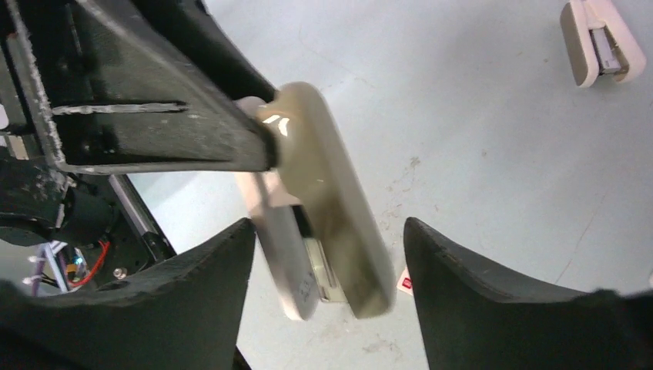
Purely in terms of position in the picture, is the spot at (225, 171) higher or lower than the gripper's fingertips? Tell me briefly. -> The spot at (225, 171) is higher in the picture.
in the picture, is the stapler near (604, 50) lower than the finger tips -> No.
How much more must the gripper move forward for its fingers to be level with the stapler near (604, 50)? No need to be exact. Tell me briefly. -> Close to 9 inches.
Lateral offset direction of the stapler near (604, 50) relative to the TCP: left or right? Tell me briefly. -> Right.
